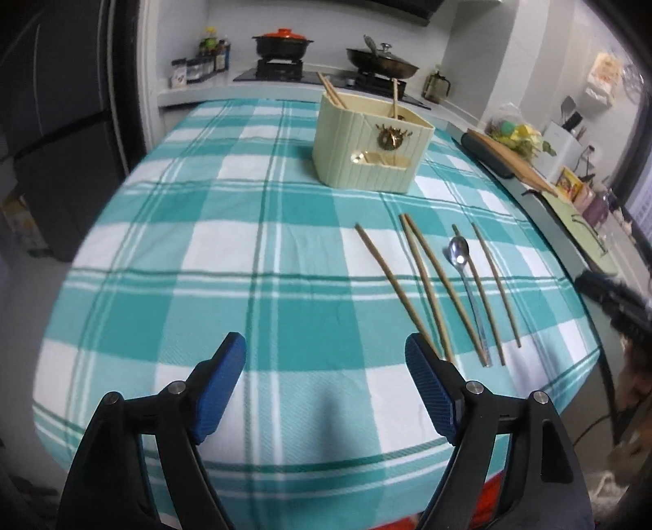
Question: please estimate depth for the spoon at (x=459, y=252)
I need it in mm. Number only.
Answer: 295

Question: How far does the camera sit from pixel (x=198, y=246), in mm? Number only.
Answer: 250

Question: Need the closer of pixel (x=276, y=84) and pixel (x=362, y=315) to the camera.
Answer: pixel (x=362, y=315)

Question: Can you tell how much farther the camera is from pixel (x=265, y=198) than from pixel (x=251, y=355), in mm? Number only.
Answer: 130

Question: Guess how far pixel (x=274, y=165) is from the lens. I need it in mm. Number only.
Answer: 379

